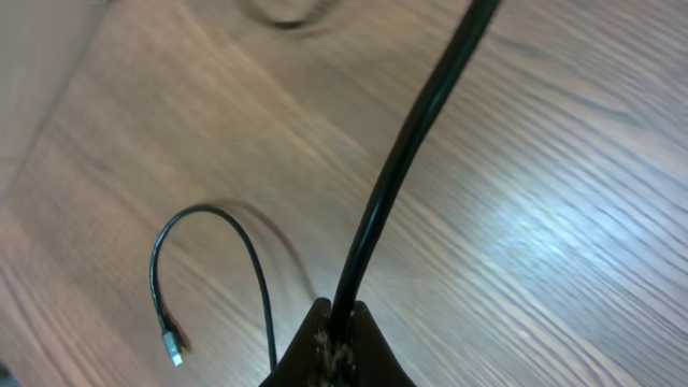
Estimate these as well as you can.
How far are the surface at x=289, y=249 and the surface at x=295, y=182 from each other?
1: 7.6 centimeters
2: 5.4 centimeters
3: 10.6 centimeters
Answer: 2
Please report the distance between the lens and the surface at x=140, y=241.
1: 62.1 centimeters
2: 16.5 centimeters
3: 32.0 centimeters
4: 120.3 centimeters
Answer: 3
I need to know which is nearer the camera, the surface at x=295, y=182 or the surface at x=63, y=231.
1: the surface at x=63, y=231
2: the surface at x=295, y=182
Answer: 2
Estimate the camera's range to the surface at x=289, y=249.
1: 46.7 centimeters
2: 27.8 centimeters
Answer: 2
